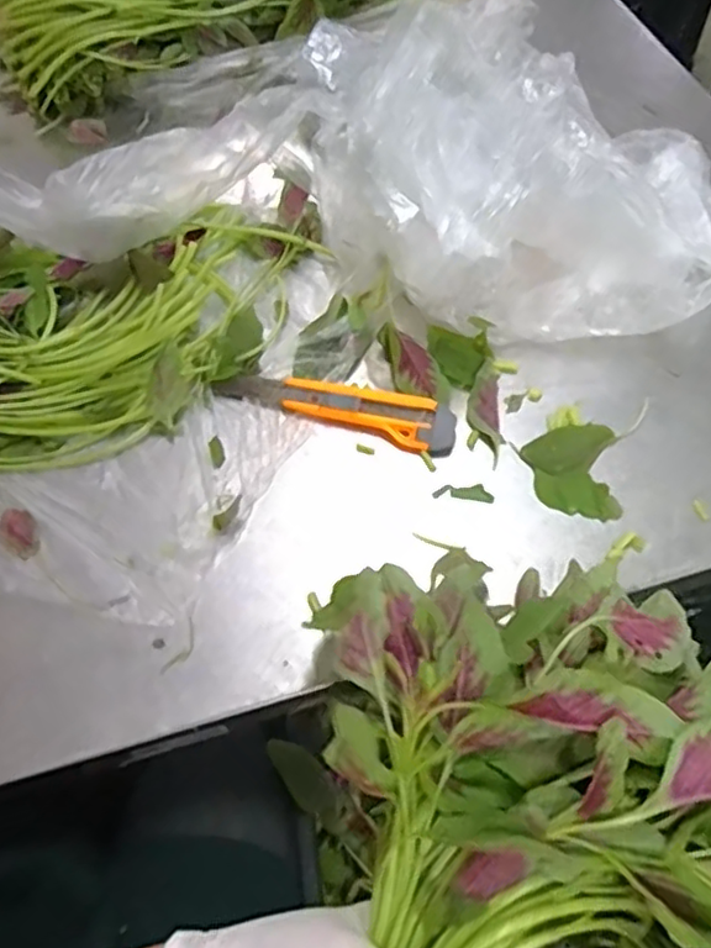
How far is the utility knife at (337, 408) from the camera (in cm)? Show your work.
Edges: (216, 384), (456, 432)
Physical size across the line of sight: about 19.3 cm
Size in pixels = sqrt((456 - 216)^2 + (432 - 384)^2) = 245 px
Focal length: about 750 px
Depth = focal length * physical size / size in pixels = 750 * 19.3 / 245 = 59.1 cm
